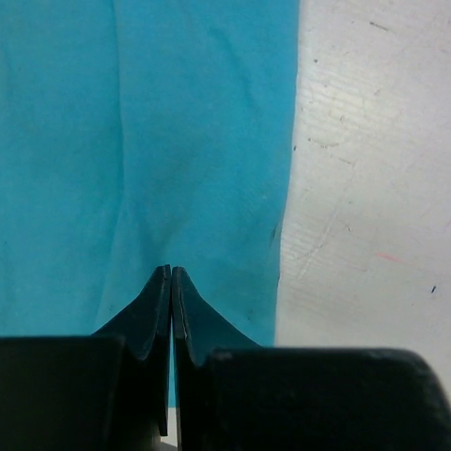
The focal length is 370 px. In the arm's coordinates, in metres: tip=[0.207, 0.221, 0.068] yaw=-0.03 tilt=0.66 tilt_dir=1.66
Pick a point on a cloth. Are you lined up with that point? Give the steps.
Cloth: pixel (121, 141)
Where the gripper would land if lowered vertically: (181, 242)
Gap right in the picture ≈ -0.031 m
Gap up in the picture ≈ 0.054 m
Picture right, in the arm's axes = (cos(yaw), sin(yaw)) = (cos(-0.03), sin(-0.03)) = (1.000, -0.030)
Picture up, in the arm's axes = (-sin(yaw), cos(yaw)) = (0.030, 1.000)
Move = gap right × picture right + gap up × picture up = -0.031 × (1.000, -0.030) + 0.054 × (0.030, 1.000) = (-0.029, 0.055) m
New position = tip + move = (0.207, 0.221) + (-0.029, 0.055) = (0.178, 0.276) m
Length of the move = √((-0.029)² + 0.055²) = 0.062 m
Lined up (within 0.02 m)? 0.062 ≥ 0.02, so no
